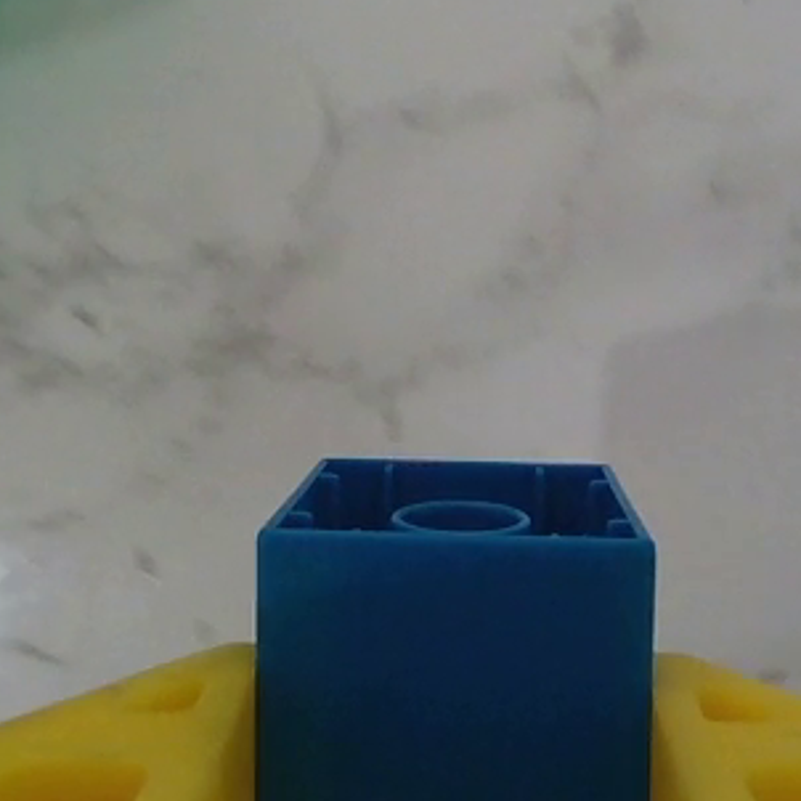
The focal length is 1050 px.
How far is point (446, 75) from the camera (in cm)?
16.7
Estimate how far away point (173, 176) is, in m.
0.171
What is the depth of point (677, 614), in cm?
15.8
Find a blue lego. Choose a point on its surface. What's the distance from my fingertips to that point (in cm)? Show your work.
Where the fingertips would meet: pixel (451, 708), depth ≈ 9.3 cm
Blue lego: pixel (452, 725), depth ≈ 8.0 cm
Forward = object depth - fingertip depth = 8.0 - 9.3 = -1.3 cm
Right of the fingertips ≈ 0.0 cm
Down from the fingertips ≈ -0.4 cm
Straight-line distance = √(forward² + right² + down²) = √((-1.3)² + 0.0² + (-0.4)²) = 1.4 cm
